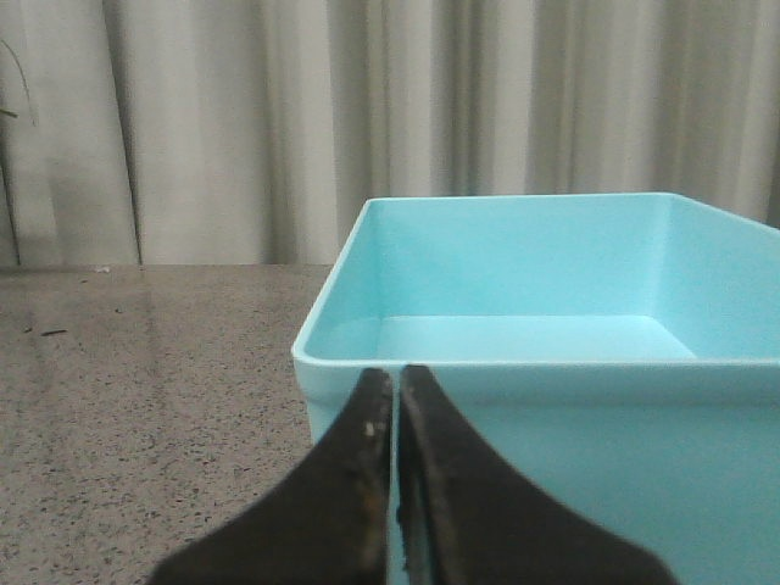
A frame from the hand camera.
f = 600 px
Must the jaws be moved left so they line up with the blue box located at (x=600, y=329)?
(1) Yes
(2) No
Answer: 2
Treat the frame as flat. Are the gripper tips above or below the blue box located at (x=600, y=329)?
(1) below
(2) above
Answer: 1
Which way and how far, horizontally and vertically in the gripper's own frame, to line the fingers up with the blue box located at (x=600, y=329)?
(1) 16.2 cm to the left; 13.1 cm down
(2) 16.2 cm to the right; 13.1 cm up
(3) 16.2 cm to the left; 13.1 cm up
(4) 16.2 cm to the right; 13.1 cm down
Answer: 4
